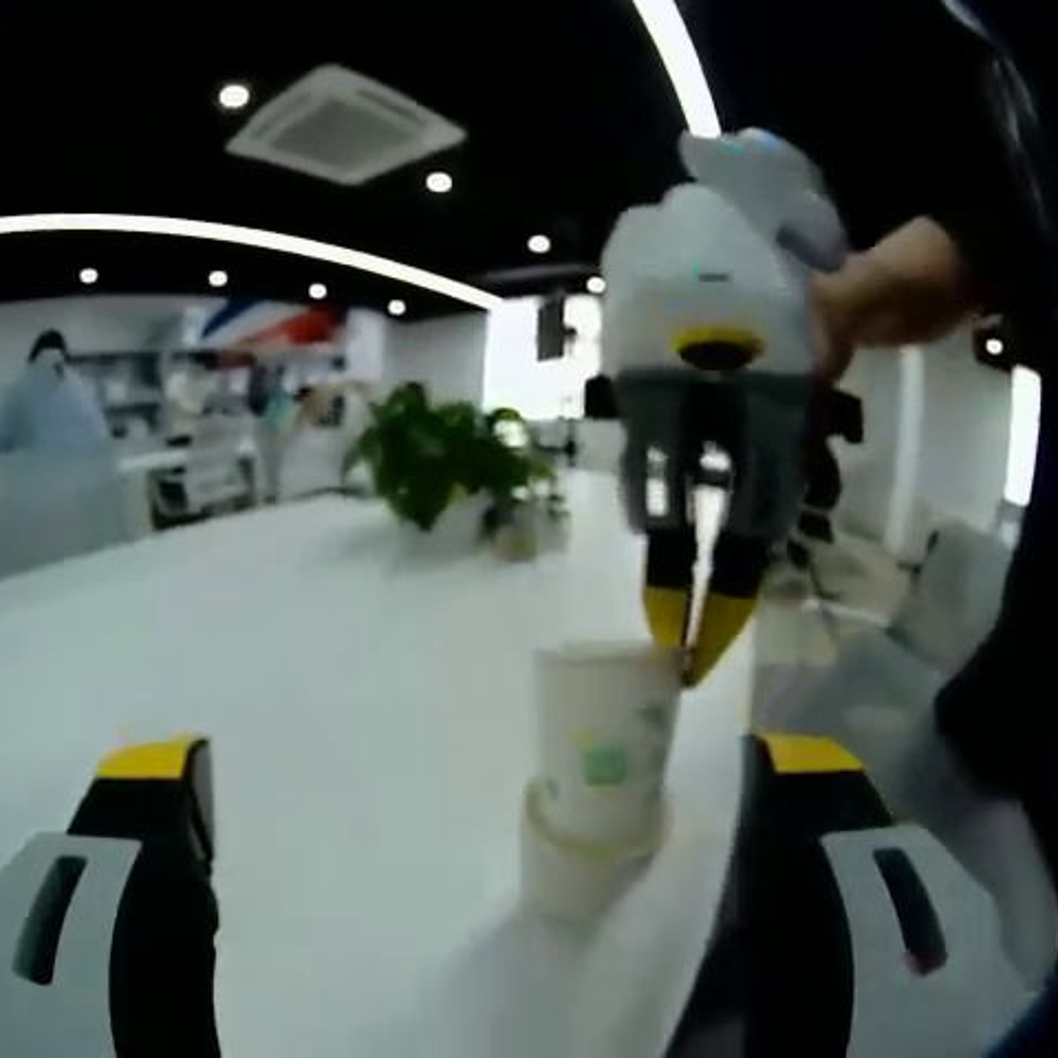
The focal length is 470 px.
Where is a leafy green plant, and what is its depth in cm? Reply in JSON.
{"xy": [428, 452], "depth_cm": 75.1}
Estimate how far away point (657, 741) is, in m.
0.161
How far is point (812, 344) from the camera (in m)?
0.102
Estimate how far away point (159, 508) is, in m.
2.400
